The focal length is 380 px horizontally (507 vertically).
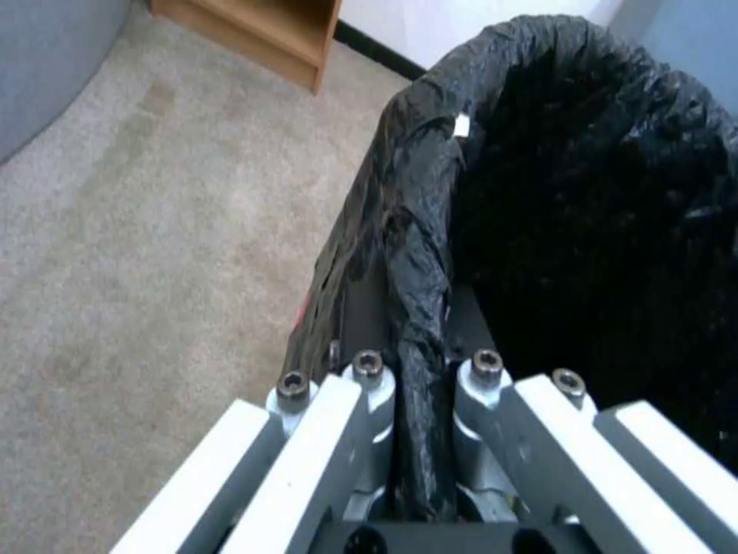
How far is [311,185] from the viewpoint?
0.774m

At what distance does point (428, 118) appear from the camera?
0.115m

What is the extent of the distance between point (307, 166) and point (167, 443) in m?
0.504

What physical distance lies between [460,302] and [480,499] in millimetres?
41

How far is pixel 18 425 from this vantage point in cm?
37.5

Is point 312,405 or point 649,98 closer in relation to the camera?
point 312,405

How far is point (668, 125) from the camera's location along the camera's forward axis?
0.616 feet

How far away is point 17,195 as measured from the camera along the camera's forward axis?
50.0cm

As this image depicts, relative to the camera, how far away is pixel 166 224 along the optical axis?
22.69 inches

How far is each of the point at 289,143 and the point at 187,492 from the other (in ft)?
2.655

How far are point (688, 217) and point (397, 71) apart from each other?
1171 mm

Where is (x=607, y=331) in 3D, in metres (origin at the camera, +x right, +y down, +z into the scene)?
(0.162, 0.028, 0.259)

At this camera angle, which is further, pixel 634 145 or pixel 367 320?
pixel 634 145

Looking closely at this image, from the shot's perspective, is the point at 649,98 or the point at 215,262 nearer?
the point at 649,98

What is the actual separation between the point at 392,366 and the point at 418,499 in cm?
2.3

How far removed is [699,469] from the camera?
0.062m

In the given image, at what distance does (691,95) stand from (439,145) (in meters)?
0.156

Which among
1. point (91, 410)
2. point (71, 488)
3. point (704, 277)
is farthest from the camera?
point (91, 410)

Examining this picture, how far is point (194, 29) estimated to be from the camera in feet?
2.907

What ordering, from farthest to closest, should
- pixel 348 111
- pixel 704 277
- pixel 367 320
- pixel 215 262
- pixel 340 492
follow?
pixel 348 111 > pixel 215 262 > pixel 704 277 > pixel 367 320 > pixel 340 492

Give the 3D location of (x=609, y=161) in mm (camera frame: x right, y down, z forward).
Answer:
(126, -45, 201)

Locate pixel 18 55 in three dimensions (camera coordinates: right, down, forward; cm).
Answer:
(-46.1, -21.6, 49.1)

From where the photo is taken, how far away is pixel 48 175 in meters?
0.535
